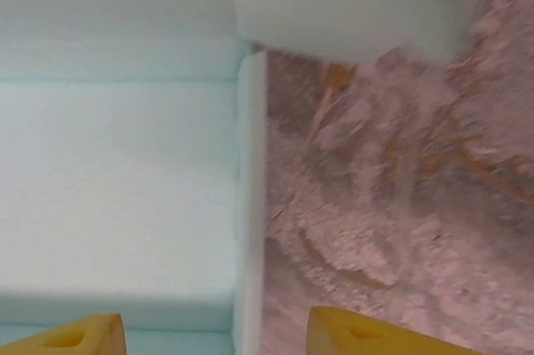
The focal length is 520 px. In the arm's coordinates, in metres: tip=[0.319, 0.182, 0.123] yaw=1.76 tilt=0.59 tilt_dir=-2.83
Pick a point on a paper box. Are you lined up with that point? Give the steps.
Paper box: at (61, 167)
Going straight down, the gripper lands at: (236, 277)
Offset right in the image ≈ -0.069 m
Offset up in the image ≈ 0.043 m
Image right, in the arm's axes = (cos(yaw), sin(yaw)) = (cos(1.76), sin(1.76)) = (-0.188, 0.982)
Image up, in the arm's axes = (-sin(yaw), cos(yaw)) = (-0.982, -0.188)
Move = offset right × image right + offset up × image up = -0.069 × (-0.188, 0.982) + 0.043 × (-0.982, -0.188) = (-0.029, -0.076) m
New position = tip + move = (0.319, 0.182) + (-0.029, -0.076) = (0.290, 0.106) m
Distance to move = √((-0.029)² + (-0.076)²) = 0.081 m
Lined up (within 0.02 m)? 0.081 ≥ 0.02, so no
